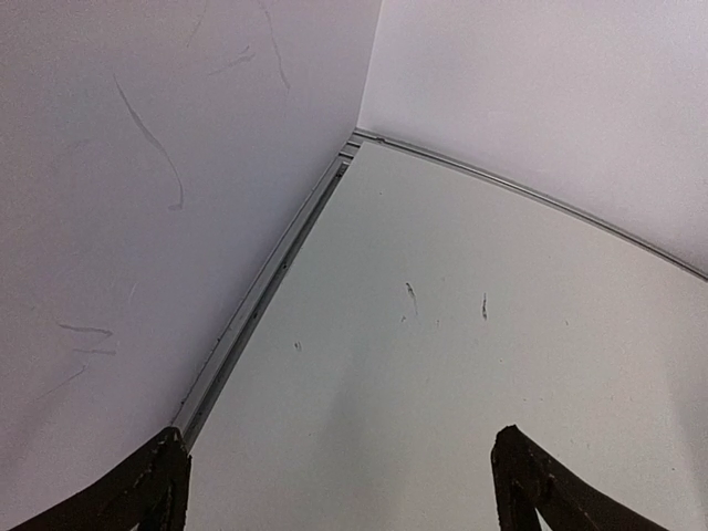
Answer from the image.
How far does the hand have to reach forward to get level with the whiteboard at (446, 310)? 0.174 m
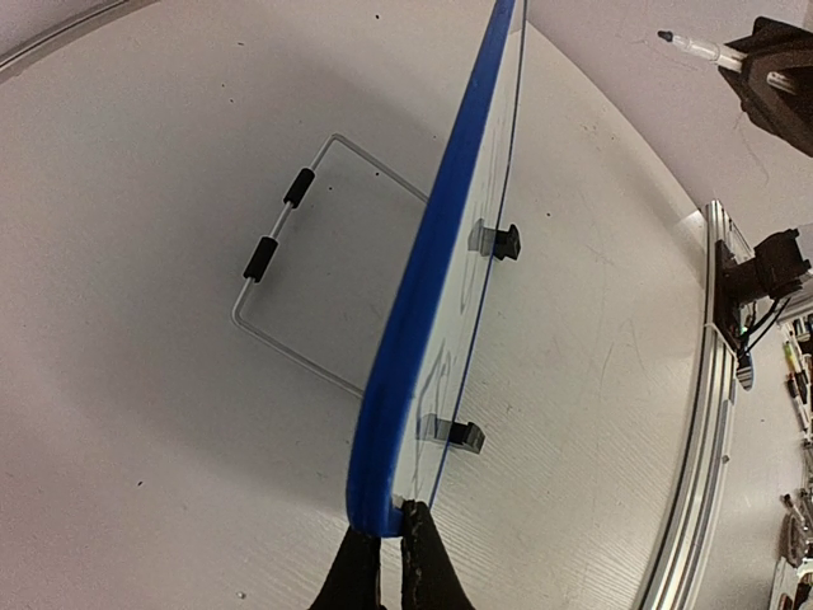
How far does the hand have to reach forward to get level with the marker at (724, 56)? 0.103 m
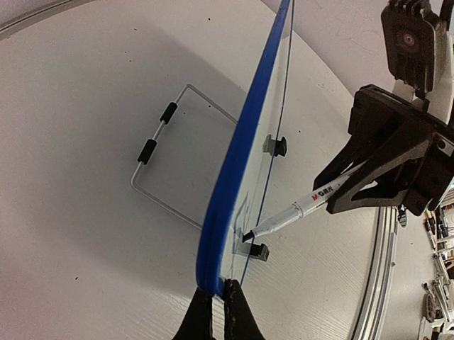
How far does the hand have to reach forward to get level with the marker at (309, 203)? 0.046 m
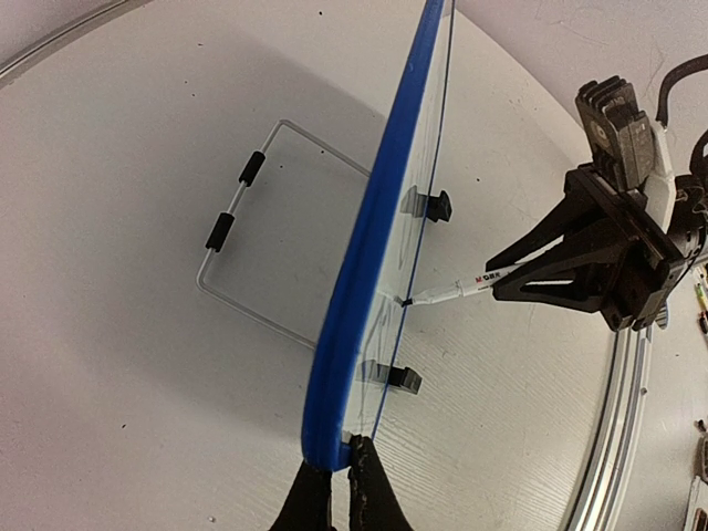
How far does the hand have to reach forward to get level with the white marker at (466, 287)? 0.120 m
